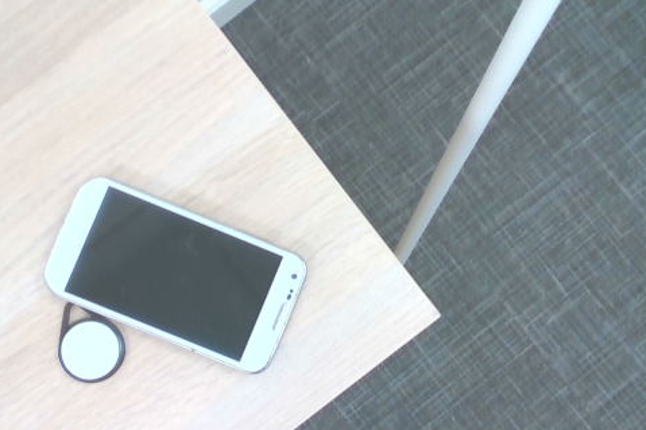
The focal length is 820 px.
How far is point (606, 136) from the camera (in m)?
1.194
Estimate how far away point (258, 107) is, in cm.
45.7
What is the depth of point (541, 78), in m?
1.206
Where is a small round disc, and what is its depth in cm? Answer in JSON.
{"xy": [89, 352], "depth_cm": 44.2}
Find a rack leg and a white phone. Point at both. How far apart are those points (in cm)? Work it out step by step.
Rack leg: pixel (494, 97), depth ≈ 56.5 cm
White phone: pixel (175, 275), depth ≈ 44.2 cm
Gap in the image plane ≈ 22.9 cm
Depth gap = 56.5 − 44.2 = 12.3 cm
Total distance = √(gap in the image plane² + depth gap²) = √(22.9² + 12.3²) = 26.0 cm
